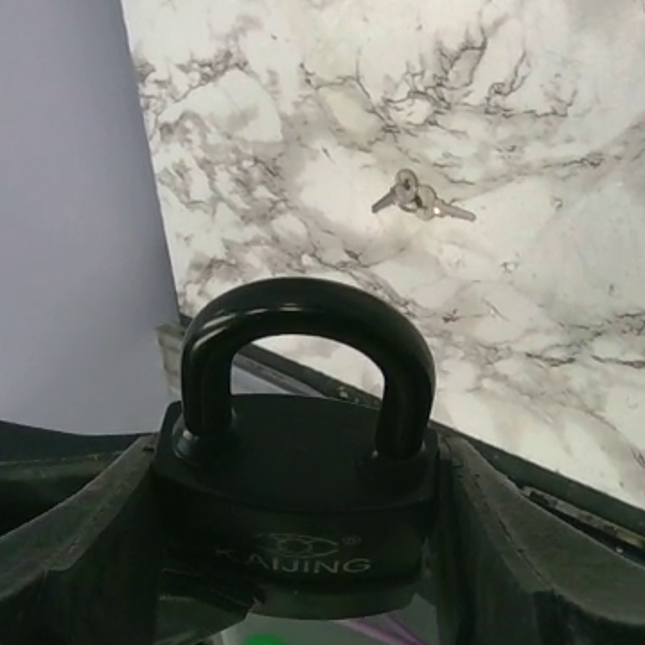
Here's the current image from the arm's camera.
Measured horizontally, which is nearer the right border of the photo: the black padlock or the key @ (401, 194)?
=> The key.
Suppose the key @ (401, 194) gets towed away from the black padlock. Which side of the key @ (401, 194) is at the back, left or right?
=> Left.
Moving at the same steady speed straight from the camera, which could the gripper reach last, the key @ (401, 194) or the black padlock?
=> The key.
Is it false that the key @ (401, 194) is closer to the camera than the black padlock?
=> Yes.
